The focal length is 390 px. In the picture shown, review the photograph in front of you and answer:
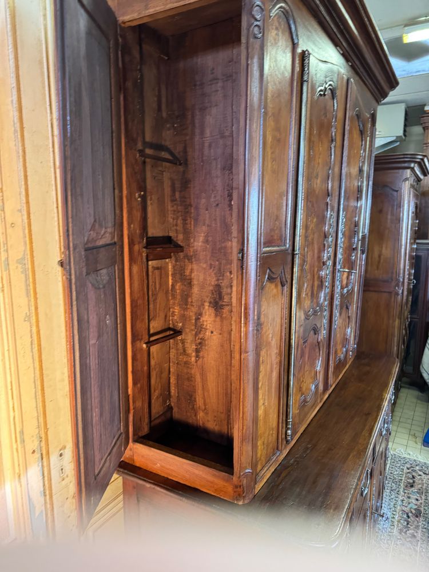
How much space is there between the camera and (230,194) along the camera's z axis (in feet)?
4.17

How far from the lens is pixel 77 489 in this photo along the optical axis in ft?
2.97

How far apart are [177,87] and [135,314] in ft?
2.50

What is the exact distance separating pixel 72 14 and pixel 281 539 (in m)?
1.34

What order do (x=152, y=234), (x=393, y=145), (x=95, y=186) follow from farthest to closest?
(x=393, y=145) > (x=152, y=234) > (x=95, y=186)

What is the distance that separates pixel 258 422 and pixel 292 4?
117 centimetres

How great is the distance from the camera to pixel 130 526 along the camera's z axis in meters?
1.34

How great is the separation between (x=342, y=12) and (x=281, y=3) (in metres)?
0.42

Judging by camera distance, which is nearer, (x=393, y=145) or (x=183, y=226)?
(x=183, y=226)

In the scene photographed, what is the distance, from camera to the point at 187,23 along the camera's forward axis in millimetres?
1202

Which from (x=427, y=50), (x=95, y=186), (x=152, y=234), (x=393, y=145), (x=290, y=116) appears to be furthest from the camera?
(x=393, y=145)

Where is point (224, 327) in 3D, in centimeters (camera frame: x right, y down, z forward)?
(3, 14, 137)

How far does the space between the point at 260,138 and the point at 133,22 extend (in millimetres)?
510

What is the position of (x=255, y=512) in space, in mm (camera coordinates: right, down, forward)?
(115, 637, 1107)

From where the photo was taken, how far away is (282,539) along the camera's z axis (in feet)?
3.43

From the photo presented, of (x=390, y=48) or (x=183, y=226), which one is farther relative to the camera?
(x=390, y=48)

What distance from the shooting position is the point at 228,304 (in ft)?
4.42

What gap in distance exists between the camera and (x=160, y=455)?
125cm

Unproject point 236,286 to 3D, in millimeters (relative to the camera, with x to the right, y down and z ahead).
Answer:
(56, 2, 997)

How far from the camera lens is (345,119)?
1611 millimetres

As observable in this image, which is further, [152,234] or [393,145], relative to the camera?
[393,145]

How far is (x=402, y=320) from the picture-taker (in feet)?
10.9

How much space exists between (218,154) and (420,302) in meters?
3.23
